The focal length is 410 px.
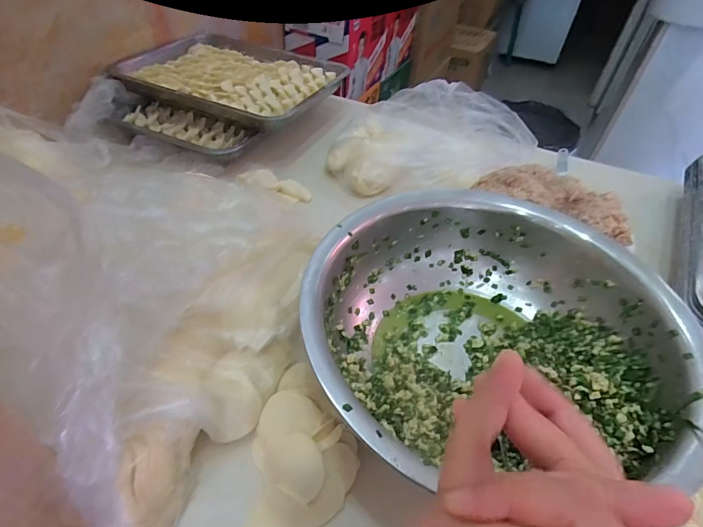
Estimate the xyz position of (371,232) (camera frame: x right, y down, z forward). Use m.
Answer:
(0.022, -0.036, 0.474)

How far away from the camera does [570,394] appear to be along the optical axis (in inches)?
13.97

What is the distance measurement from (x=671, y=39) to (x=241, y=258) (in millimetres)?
1661

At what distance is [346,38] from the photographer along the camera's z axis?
1.102 metres

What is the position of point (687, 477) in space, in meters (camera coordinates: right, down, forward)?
(0.228, 0.146, 0.295)

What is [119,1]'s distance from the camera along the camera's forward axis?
0.723m

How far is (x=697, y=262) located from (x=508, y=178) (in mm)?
229

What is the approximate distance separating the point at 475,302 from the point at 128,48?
0.792 m

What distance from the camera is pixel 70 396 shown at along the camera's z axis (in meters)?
0.219

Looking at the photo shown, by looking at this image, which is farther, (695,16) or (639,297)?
(695,16)

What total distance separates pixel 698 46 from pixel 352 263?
5.228 ft

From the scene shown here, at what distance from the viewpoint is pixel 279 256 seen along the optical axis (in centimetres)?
46.6

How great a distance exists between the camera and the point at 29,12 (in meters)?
0.602

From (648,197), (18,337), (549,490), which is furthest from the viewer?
(648,197)

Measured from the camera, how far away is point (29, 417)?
20.5 centimetres

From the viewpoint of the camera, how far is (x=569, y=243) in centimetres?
47.1

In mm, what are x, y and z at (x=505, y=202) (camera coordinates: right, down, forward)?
(179, -72, 496)

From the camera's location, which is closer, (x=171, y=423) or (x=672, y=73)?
(x=171, y=423)

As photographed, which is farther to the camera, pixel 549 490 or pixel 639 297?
pixel 639 297

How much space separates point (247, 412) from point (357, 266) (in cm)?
19.4

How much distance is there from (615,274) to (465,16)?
7.944ft

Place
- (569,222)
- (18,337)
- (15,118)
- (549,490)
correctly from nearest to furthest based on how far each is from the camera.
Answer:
(549,490) → (18,337) → (569,222) → (15,118)

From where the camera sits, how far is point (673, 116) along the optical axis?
152.2cm
